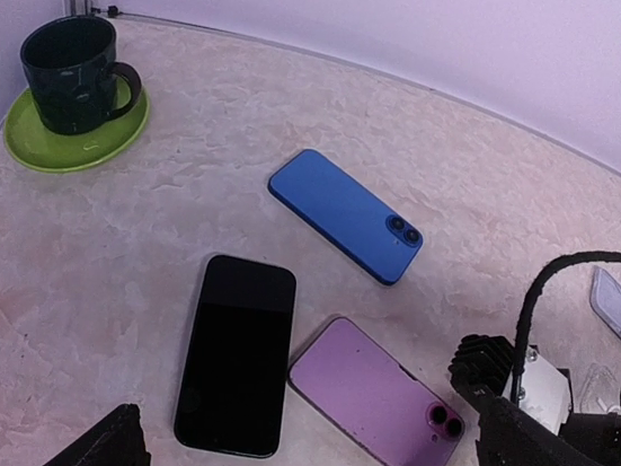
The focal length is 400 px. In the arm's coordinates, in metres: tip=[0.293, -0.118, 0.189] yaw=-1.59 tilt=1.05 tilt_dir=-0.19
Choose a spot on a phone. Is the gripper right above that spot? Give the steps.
Phone: at (229, 413)
Spot straight below the gripper: (236, 445)
Gap right in the image ≈ -0.006 m
Gap up in the image ≈ 0.022 m
Image right, in the arm's axes = (cos(yaw), sin(yaw)) = (cos(-1.59), sin(-1.59)) = (-0.019, -1.000)
Image up, in the arm's axes = (-sin(yaw), cos(yaw)) = (1.000, -0.019)
Move = gap right × image right + gap up × image up = -0.006 × (-0.019, -1.000) + 0.022 × (1.000, -0.019) = (0.022, 0.006) m
Target = tip + move = (0.293, -0.118) + (0.022, 0.006) = (0.315, -0.112) m
Length of the move = √(0.022² + 0.006²) = 0.023 m
Lined up (within 0.02 m)? 0.023 ≥ 0.02, so no
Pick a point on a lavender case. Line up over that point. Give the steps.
Lavender case: at (346, 376)
Spot straight below the gripper: (236, 445)
Gap right in the image ≈ 0.081 m
Gap up in the image ≈ 0.055 m
Image right, in the arm's axes = (cos(yaw), sin(yaw)) = (cos(-1.59), sin(-1.59)) = (-0.019, -1.000)
Image up, in the arm's axes = (-sin(yaw), cos(yaw)) = (1.000, -0.019)
Move = gap right × image right + gap up × image up = 0.081 × (-0.019, -1.000) + 0.055 × (1.000, -0.019) = (0.053, -0.082) m
Target = tip + move = (0.293, -0.118) + (0.053, -0.082) = (0.346, -0.200) m
Length of the move = √(0.053² + (-0.082)²) = 0.098 m
Lined up before the move (within 0.02 m)? 0.098 ≥ 0.02, so no
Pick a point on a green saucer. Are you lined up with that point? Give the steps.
Green saucer: at (43, 150)
Spot straight below the gripper: (236, 445)
Gap right in the image ≈ -0.203 m
Gap up in the image ≈ 0.226 m
Image right, in the arm's axes = (cos(yaw), sin(yaw)) = (cos(-1.59), sin(-1.59)) = (-0.019, -1.000)
Image up, in the arm's axes = (-sin(yaw), cos(yaw)) = (1.000, -0.019)
Move = gap right × image right + gap up × image up = -0.203 × (-0.019, -1.000) + 0.226 × (1.000, -0.019) = (0.230, 0.199) m
Target = tip + move = (0.293, -0.118) + (0.230, 0.199) = (0.523, 0.081) m
Length of the move = √(0.230² + 0.199²) = 0.304 m
Lined up (within 0.02 m)? 0.304 ≥ 0.02, so no
